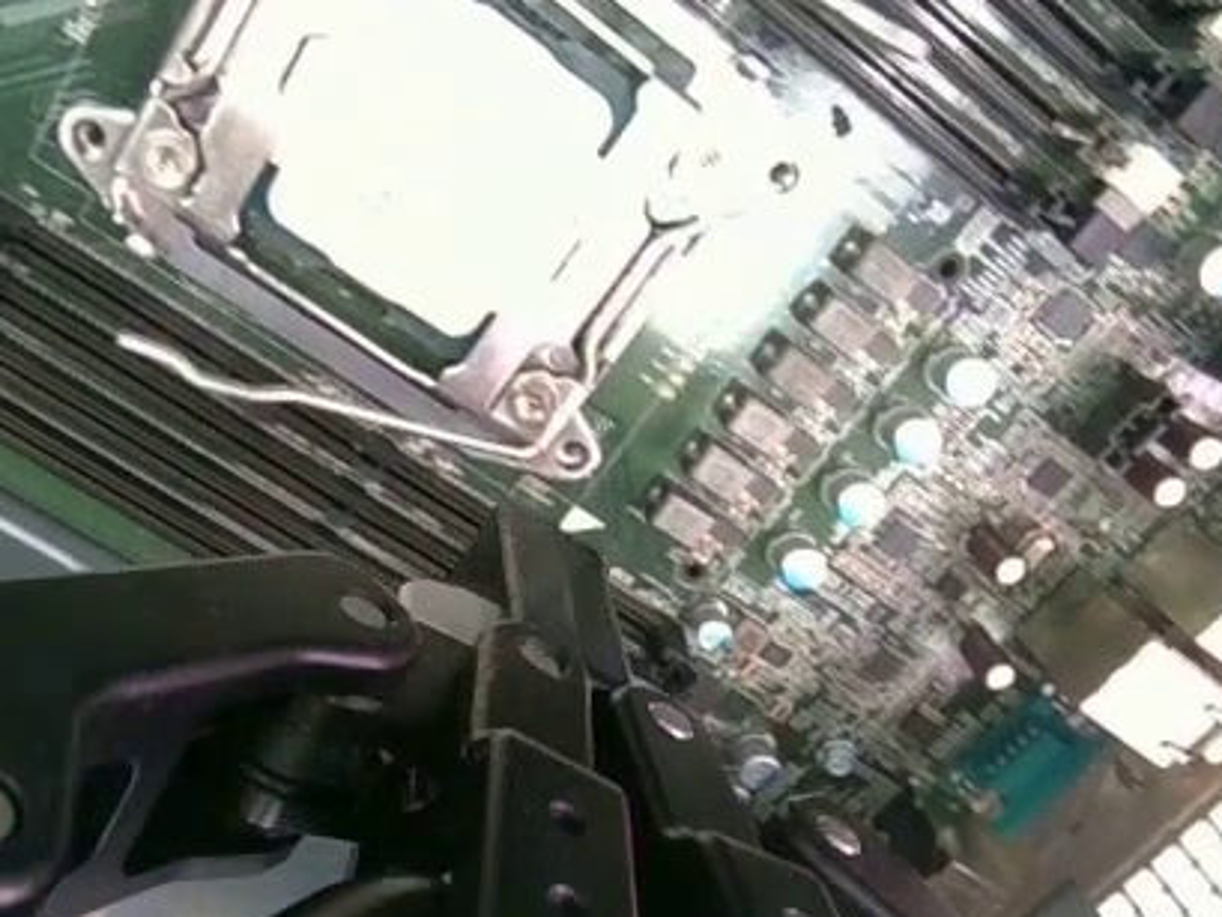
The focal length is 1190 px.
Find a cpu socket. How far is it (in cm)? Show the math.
Pixel: (425, 150)
Opposite edges: (180, 36), (679, 253)
Size in pixels = sqrt((679 - 180)**2 + (253 - 36)**2) = 544 px
Real size ~ 8.4 cm
Distance from the camera = focal length * real size / size in pixels = 1190 * 8.4 / 544 = 18.4 cm
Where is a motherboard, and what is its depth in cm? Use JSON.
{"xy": [882, 279], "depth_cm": 19.0}
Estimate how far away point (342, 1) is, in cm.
17.2
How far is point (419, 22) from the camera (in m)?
0.172
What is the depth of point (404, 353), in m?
0.202
